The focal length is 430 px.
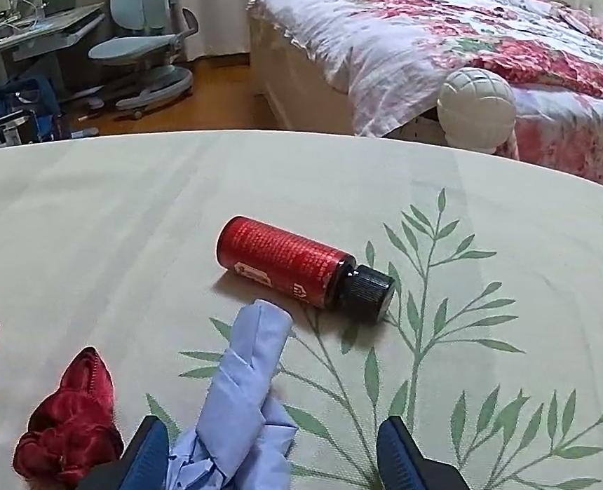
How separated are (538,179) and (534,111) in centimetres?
29.7

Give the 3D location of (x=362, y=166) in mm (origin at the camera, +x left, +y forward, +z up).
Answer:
(-37, 259, 48)

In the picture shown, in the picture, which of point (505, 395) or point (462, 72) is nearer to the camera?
point (505, 395)

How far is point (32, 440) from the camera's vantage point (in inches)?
3.97

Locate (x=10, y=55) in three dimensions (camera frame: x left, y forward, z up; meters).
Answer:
(1.286, 1.526, 0.941)

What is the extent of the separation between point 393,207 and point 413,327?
8.2 centimetres

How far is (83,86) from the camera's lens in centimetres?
235.1

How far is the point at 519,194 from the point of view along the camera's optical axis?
9.61 inches

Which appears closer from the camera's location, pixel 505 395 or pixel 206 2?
pixel 505 395

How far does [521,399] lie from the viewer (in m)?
0.14

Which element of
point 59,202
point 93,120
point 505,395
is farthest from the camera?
point 93,120

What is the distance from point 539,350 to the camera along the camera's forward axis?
0.503 ft

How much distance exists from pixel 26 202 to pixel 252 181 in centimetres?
15.2

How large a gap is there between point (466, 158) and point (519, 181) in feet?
0.13

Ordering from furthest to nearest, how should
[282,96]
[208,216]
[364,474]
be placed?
[282,96], [208,216], [364,474]

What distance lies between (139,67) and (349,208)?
2.42m

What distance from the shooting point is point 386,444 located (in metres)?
0.10

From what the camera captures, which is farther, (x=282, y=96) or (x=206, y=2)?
(x=206, y=2)

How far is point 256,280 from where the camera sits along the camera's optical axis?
17.3 cm

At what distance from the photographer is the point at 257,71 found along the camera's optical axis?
2026mm

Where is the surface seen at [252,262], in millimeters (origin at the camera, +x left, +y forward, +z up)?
(19, 167, -7)

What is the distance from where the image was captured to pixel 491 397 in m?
0.14

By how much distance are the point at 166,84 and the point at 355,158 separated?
7.177 feet
